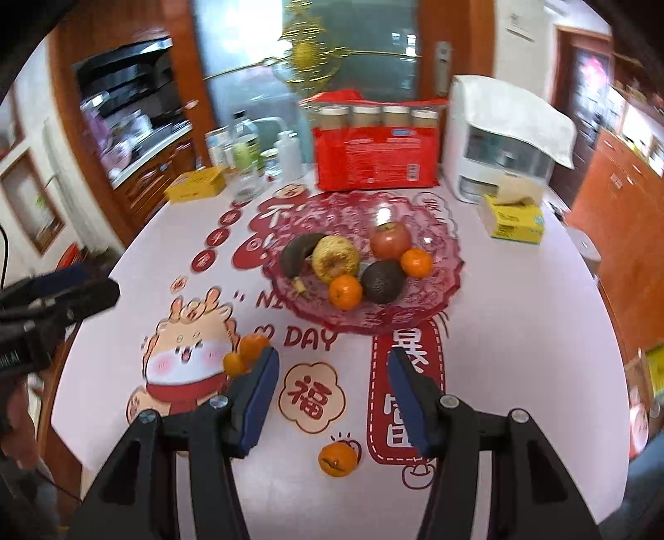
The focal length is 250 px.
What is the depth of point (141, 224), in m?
1.167
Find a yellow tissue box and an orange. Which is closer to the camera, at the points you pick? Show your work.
Yellow tissue box: pixel (517, 222), depth: about 39.4 cm
Orange: pixel (344, 295), depth: about 31.1 cm
Compare the depths: 31.1 < 39.4
Closer to the camera: orange
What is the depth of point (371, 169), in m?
0.507
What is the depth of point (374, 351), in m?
0.316
